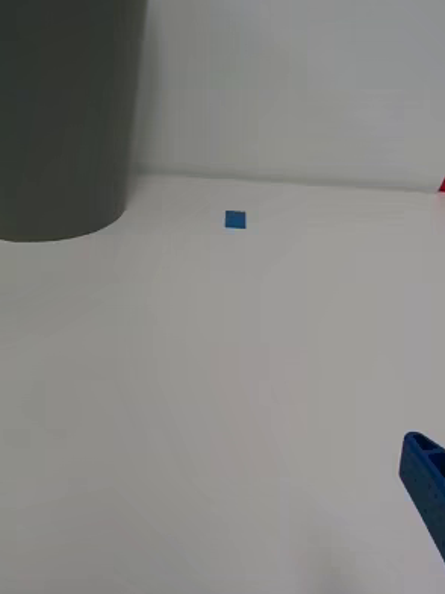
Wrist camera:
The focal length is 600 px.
The real-world distance between the point at (35, 29) and the point at (370, 590) is approximately 37.3 cm.
Compared with the point at (82, 102), the point at (180, 61) is farther from the lens by 15.2 cm.
The range offset of the point at (35, 29) beyond the point at (370, 590) is 13.9 cm.
The point at (26, 373) lies at roughly 34.7 cm from the camera.
The photo places the point at (344, 556) at a depth of 25.5 cm.
In camera coordinates, the point at (351, 202) has a depth of 60.0 cm.
